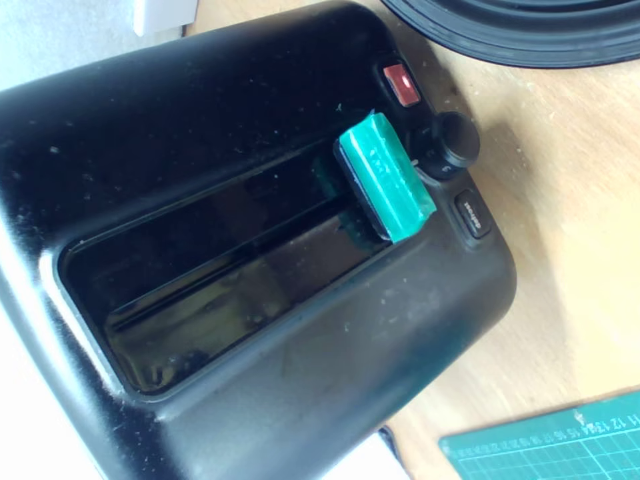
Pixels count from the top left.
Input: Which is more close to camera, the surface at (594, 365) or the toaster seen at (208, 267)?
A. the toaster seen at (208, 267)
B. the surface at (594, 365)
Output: A.
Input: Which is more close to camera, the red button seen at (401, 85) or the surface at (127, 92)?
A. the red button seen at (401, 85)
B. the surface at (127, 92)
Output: B.
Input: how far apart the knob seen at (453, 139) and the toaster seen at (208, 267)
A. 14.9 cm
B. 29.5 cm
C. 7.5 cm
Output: A.
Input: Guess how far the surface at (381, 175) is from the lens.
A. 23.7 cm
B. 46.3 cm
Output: A.
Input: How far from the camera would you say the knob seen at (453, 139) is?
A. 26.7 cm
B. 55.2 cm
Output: A.
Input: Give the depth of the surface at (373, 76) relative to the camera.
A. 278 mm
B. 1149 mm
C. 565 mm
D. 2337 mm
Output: A.
